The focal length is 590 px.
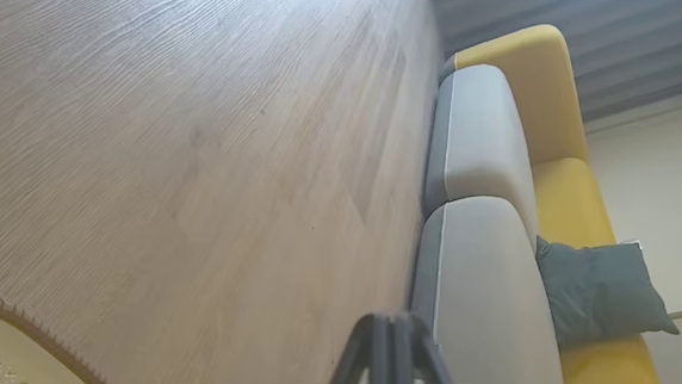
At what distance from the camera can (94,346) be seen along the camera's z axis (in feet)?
2.083

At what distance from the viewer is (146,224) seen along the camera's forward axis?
2.517 feet

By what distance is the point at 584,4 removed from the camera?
3.348m

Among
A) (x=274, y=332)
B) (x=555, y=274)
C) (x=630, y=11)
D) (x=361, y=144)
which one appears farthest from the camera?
(x=630, y=11)

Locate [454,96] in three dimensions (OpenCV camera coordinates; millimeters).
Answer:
(487, -409, 2543)

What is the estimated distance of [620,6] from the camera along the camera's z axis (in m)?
3.303

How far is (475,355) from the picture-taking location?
49.95 inches

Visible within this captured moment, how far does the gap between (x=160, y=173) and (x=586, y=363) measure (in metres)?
1.455

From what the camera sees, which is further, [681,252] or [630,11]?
[630,11]

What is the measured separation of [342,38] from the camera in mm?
1708

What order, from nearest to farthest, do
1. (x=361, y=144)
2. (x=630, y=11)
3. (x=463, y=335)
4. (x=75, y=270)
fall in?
(x=75, y=270) < (x=463, y=335) < (x=361, y=144) < (x=630, y=11)

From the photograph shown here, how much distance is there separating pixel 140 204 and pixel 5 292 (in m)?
0.223

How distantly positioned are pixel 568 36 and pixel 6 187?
342.0 cm

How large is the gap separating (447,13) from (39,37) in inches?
120.54

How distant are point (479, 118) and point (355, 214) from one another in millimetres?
1036

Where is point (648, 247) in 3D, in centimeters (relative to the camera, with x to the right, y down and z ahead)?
(138.0, 24.4, 250.2)

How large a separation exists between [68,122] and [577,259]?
1.718m

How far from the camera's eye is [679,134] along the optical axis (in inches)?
123.55

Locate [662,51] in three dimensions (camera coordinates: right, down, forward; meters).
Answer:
(1.884, -0.832, 3.360)

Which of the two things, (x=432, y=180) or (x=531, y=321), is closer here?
(x=531, y=321)

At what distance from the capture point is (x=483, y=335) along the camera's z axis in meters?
1.318

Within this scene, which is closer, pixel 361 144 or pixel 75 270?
pixel 75 270

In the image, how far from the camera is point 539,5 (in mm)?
3395
